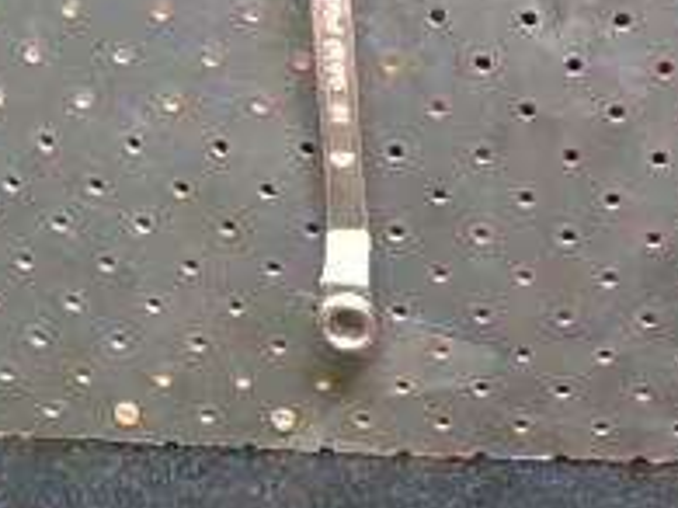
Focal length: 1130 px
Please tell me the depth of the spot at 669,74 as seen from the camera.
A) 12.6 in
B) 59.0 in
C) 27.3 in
A)
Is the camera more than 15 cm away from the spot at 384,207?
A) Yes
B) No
A)
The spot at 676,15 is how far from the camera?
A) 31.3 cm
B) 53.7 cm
A)
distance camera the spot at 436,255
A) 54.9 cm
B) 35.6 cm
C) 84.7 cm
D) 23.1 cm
B)
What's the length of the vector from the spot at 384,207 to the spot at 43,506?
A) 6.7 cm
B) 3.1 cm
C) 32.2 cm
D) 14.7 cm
D)
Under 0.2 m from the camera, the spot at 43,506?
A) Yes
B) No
B)
